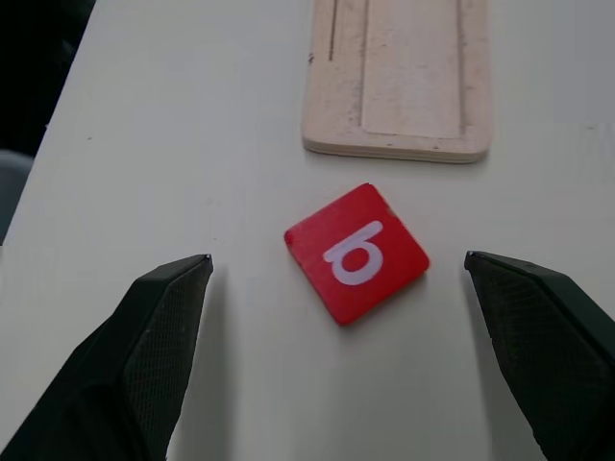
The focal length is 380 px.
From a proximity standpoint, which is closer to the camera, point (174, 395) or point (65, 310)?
point (174, 395)

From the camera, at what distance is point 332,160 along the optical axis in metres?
0.124

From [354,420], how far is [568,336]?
0.187 ft

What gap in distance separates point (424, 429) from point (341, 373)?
0.082 ft

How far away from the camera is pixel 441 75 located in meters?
0.127

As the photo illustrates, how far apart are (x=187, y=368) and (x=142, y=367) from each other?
0.022m

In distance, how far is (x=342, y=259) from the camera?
0.105 meters

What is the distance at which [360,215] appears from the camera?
0.357ft

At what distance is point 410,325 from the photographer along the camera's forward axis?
0.105 metres

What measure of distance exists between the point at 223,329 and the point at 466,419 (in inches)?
2.72

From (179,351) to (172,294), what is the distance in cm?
1.3

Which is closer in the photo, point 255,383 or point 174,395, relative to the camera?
point 174,395

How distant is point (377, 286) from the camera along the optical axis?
0.102m

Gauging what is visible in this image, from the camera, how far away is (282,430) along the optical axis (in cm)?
10.0

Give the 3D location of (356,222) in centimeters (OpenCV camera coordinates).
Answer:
(1.6, -0.2, 10.8)

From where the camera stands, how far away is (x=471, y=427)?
0.096 m

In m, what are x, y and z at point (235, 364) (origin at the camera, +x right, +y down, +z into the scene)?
(-0.018, 0.037, 0.105)

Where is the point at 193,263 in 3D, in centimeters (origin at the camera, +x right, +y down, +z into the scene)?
(-2.6, 0.8, 9.0)

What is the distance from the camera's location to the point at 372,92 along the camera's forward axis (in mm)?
126

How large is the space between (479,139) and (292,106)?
0.062 m

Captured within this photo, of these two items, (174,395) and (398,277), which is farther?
(398,277)
